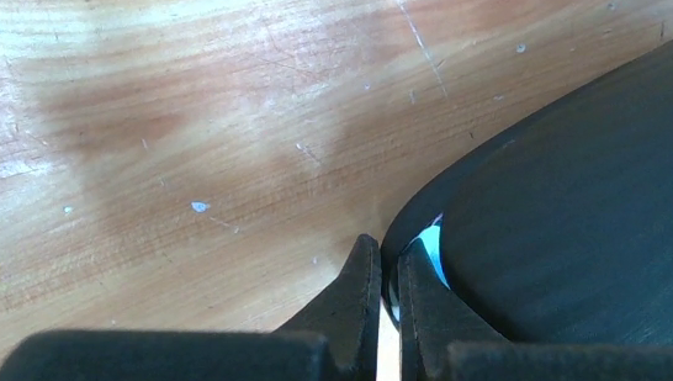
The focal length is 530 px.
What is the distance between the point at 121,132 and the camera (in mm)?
125

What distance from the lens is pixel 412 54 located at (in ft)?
0.47

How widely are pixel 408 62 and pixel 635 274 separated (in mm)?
80

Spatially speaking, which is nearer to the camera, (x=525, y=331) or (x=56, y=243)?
(x=525, y=331)

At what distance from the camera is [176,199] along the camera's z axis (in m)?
0.14

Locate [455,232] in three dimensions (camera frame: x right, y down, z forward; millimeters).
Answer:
(25, 9, 111)

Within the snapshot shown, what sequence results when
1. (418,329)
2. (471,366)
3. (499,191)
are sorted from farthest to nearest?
(499,191), (418,329), (471,366)

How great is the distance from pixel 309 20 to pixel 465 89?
0.05 meters

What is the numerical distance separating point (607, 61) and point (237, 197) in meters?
0.13

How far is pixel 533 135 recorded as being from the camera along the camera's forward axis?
4.65 inches

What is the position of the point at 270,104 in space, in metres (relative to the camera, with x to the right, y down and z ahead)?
(-0.016, -0.022, 0.135)

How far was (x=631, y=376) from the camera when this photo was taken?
0.101 feet

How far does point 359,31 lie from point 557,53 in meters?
0.07

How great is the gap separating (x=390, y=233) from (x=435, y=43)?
0.184ft

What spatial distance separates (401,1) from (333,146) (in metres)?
0.04

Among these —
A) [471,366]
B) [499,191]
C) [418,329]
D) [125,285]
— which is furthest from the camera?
[125,285]

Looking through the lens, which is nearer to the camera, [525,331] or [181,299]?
[525,331]

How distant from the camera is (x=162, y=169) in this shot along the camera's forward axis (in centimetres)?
13.1

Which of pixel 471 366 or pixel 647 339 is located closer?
pixel 471 366

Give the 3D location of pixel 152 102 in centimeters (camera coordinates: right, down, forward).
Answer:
(-4.1, -2.0, 12.5)

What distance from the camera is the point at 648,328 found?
0.311ft

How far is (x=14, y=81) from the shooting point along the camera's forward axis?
115 millimetres

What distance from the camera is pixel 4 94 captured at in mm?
115
